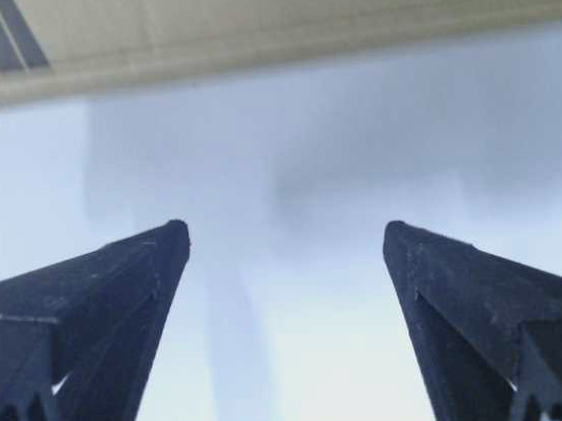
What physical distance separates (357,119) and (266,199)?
1.61 inches

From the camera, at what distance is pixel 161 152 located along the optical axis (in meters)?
0.217

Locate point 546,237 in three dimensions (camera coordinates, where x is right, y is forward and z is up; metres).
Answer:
(0.094, 0.233, -0.010)

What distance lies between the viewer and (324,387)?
0.804 feet

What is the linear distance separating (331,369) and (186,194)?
0.085 m

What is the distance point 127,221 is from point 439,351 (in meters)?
0.126

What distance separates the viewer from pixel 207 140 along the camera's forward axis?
0.712ft

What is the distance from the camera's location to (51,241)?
0.221 meters

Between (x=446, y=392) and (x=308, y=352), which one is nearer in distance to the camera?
(x=446, y=392)

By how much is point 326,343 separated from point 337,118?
8.3 centimetres

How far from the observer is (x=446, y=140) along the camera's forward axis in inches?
8.72

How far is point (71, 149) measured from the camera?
21.4 centimetres

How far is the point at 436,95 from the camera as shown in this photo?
0.712ft

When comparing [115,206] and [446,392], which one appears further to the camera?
[115,206]

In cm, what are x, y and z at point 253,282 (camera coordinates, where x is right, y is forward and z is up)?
(-1.0, 23.3, -2.6)

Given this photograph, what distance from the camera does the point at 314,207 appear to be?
227 millimetres

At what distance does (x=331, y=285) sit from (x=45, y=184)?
0.341ft

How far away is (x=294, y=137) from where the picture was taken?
219mm

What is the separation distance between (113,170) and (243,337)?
7.5cm

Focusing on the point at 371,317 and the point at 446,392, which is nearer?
the point at 446,392

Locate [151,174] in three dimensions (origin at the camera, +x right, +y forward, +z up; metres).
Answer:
(-0.043, 0.219, 0.012)
